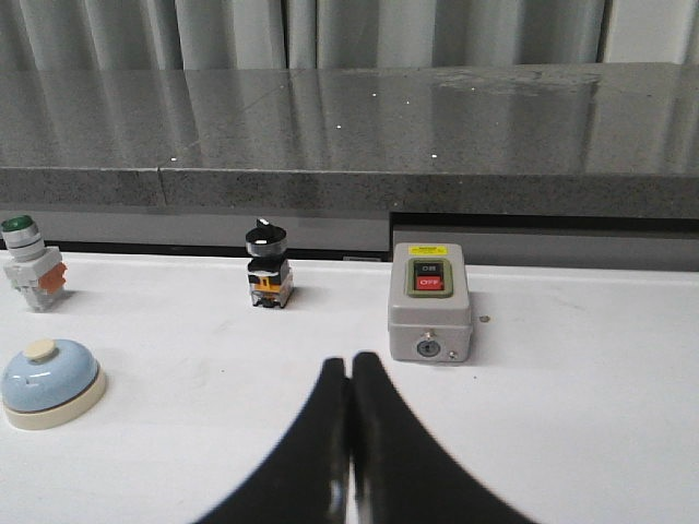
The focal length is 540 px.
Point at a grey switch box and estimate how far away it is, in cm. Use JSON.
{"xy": [430, 326], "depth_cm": 37.8}
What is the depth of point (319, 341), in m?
0.43
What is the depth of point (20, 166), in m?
0.54
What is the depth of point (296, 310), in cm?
46.8
